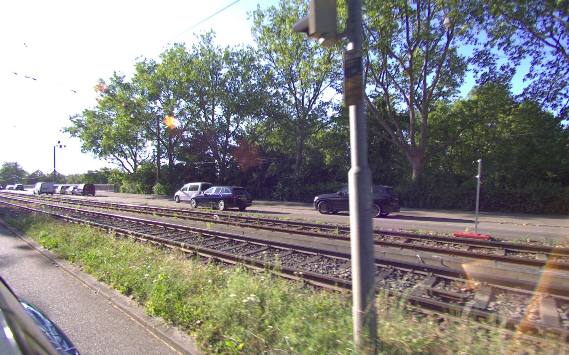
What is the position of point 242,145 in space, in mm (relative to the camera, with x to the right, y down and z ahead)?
(-4593, -3716, 35983)

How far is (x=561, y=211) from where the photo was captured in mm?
14909

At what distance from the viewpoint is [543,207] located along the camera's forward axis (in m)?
15.2

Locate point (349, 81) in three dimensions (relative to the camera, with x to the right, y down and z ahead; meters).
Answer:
(0.51, -0.67, 2.15)

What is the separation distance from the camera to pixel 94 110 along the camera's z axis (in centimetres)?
4628

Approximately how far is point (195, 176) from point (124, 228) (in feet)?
84.0

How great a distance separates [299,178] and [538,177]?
633 inches

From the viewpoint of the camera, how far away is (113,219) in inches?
495

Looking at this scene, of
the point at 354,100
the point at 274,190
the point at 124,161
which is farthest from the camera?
the point at 124,161

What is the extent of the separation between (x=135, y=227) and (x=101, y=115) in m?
44.8

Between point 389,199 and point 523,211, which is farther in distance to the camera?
point 523,211

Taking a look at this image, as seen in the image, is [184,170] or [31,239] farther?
[184,170]

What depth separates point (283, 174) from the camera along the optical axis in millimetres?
28156

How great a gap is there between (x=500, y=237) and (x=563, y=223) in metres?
6.90

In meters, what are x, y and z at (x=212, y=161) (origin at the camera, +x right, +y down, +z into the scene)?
(-7.57, -1.58, 33.18)

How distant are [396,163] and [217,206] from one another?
52.6 feet

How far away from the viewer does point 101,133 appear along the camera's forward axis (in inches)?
1635

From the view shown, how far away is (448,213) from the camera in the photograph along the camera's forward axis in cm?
1700

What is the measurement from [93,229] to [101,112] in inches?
1722

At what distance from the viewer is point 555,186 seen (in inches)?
611

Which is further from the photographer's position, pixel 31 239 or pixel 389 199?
pixel 389 199

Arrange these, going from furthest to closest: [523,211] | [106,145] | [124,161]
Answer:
[124,161] → [106,145] → [523,211]

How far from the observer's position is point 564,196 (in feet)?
48.2
